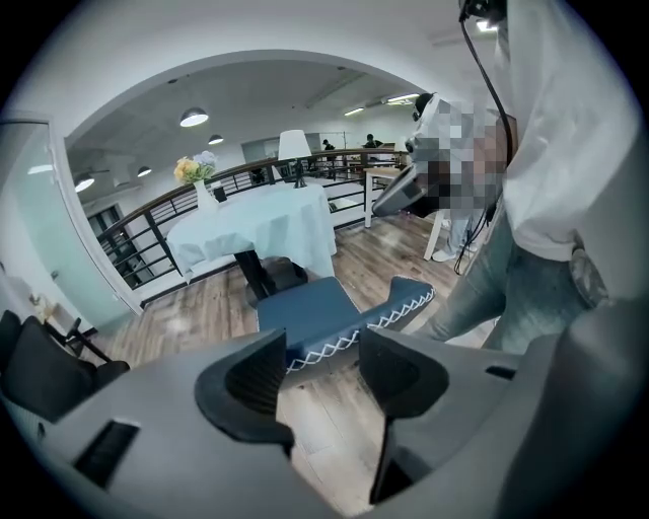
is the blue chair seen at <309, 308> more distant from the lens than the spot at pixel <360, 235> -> nope
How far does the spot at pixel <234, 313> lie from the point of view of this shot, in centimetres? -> Approximately 108.9 centimetres.
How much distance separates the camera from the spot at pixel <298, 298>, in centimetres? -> Approximately 64.6 centimetres.
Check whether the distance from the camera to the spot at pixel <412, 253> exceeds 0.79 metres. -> yep
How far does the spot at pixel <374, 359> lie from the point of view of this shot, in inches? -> It's about 3.1 inches away.
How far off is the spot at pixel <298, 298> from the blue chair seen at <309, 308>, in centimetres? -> Close to 7.8 centimetres.
